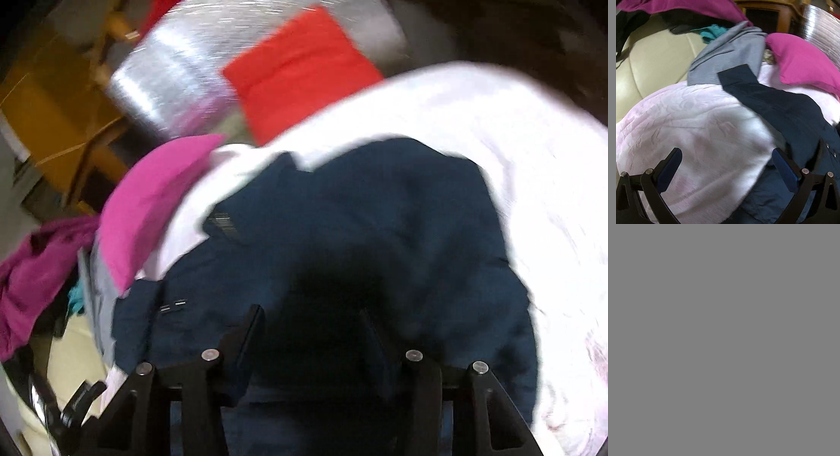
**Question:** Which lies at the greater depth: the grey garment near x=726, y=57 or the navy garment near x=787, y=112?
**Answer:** the grey garment

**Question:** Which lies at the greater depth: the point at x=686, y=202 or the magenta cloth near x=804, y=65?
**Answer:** the magenta cloth near x=804, y=65

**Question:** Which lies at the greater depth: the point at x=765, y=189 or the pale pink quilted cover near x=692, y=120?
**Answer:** the pale pink quilted cover near x=692, y=120

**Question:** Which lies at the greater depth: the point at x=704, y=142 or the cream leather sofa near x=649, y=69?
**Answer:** the cream leather sofa near x=649, y=69

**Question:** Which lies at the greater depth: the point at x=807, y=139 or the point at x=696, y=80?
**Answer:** the point at x=696, y=80

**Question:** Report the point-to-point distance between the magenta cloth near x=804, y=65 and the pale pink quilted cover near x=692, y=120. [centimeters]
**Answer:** 33.1 centimetres

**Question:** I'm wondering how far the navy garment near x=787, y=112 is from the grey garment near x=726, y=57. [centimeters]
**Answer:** 28.5 centimetres

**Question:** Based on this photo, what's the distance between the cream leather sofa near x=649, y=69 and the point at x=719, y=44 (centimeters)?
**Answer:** 26.8 centimetres

